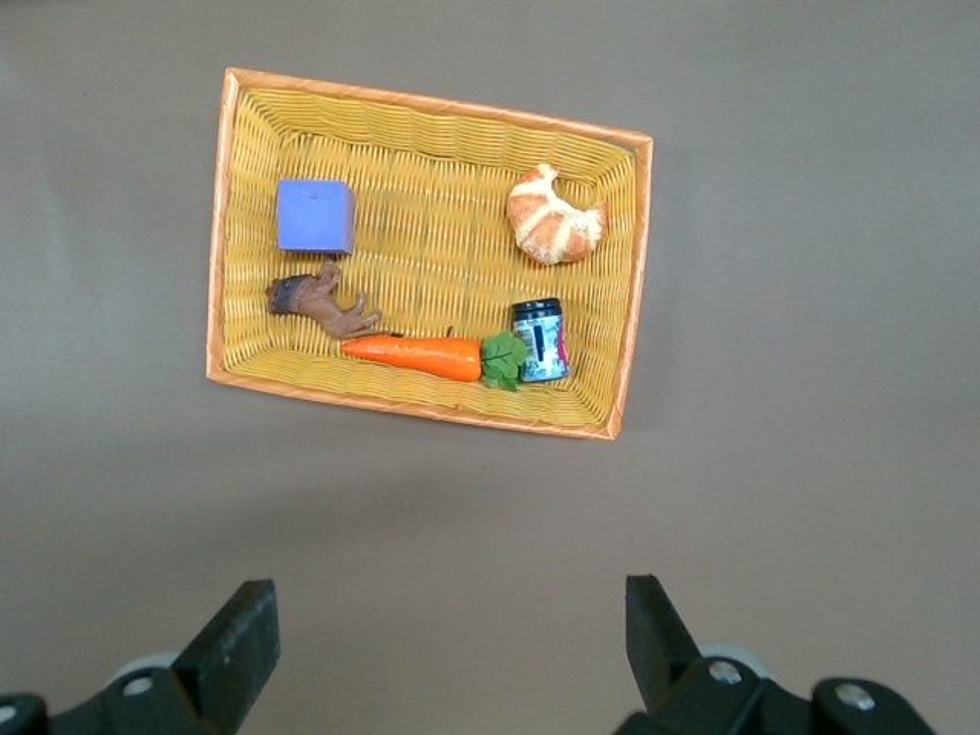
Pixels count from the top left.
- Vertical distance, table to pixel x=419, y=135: 3.7cm
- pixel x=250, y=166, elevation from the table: 4.5cm
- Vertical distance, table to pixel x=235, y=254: 5.1cm
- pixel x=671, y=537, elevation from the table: 0.0cm
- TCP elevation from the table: 45.7cm
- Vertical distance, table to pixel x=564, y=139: 5.4cm
